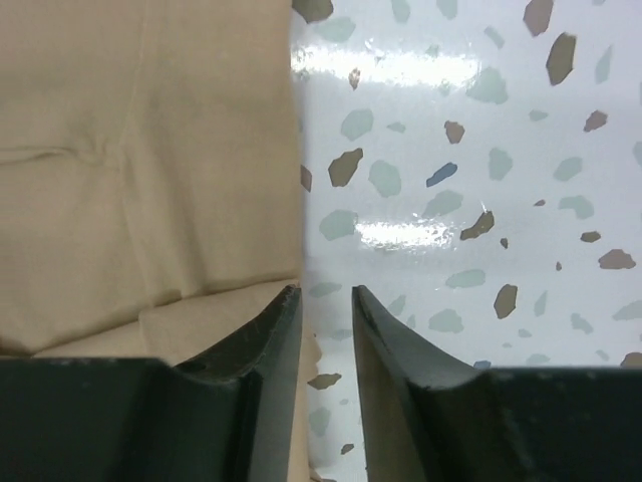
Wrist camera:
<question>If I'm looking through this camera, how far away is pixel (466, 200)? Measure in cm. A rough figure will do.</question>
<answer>Around 19 cm.</answer>
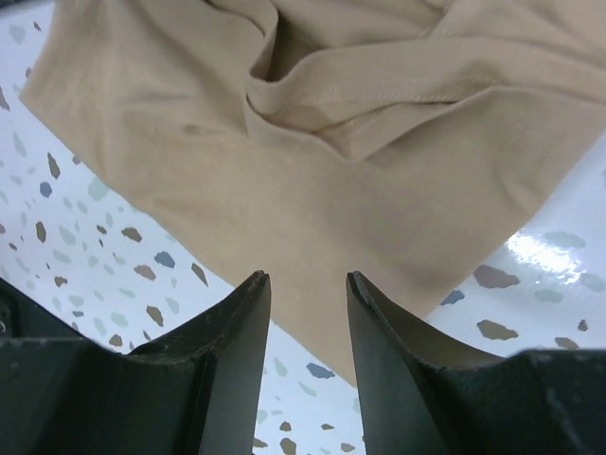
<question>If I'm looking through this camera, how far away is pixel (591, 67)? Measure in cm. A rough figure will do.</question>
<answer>Around 13 cm.</answer>
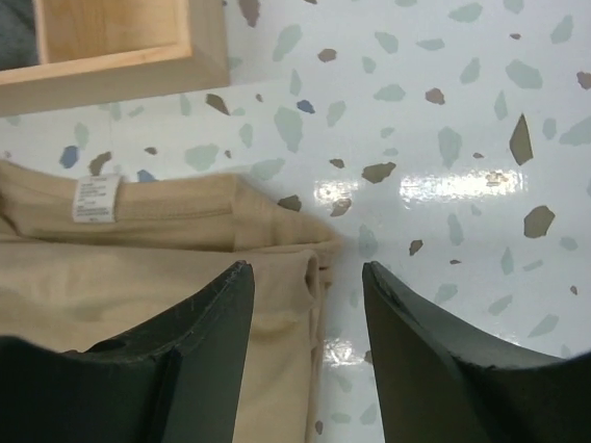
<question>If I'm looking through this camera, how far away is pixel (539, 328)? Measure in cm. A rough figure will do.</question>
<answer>Around 22 cm.</answer>
